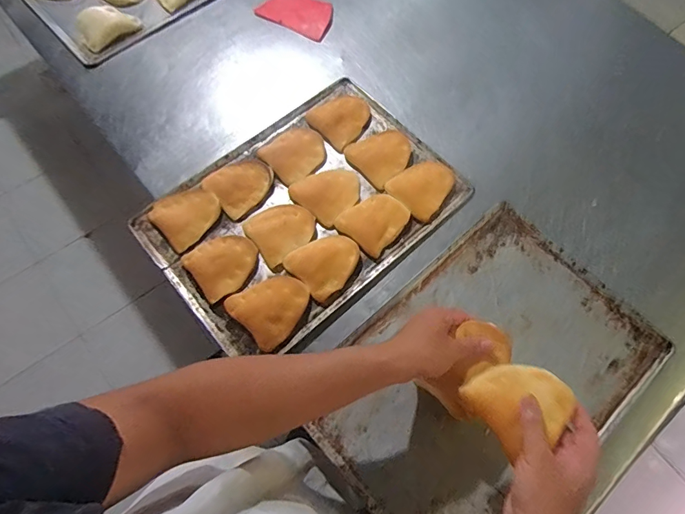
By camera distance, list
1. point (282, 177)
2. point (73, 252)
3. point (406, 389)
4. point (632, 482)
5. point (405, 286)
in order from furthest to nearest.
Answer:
point (73, 252) → point (632, 482) → point (282, 177) → point (405, 286) → point (406, 389)

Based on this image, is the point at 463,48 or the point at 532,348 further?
the point at 463,48

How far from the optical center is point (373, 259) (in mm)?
645

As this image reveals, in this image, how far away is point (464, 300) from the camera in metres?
0.613

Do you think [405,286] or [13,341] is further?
[13,341]

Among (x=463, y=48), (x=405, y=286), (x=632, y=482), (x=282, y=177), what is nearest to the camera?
(x=405, y=286)

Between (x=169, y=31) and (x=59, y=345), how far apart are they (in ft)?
3.475

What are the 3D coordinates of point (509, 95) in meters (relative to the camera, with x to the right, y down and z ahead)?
(0.312, -0.300, 0.759)

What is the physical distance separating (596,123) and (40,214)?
1802mm

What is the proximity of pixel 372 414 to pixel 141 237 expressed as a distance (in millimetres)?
443

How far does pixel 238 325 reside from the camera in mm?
620

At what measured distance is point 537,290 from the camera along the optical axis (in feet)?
2.010

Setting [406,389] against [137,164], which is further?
[137,164]

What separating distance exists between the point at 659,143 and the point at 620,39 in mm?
252

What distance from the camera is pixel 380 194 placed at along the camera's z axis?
0.683 meters

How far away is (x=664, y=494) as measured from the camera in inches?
47.53

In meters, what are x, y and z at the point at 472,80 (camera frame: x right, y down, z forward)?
(0.246, -0.332, 0.777)

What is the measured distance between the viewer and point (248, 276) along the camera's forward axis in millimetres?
642

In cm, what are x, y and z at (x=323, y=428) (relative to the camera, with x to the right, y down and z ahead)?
(-2.3, 22.6, 56.6)

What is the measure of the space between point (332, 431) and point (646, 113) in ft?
2.556

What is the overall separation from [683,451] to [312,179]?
1.550 metres

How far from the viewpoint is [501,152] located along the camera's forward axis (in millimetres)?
718

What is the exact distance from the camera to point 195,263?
647mm
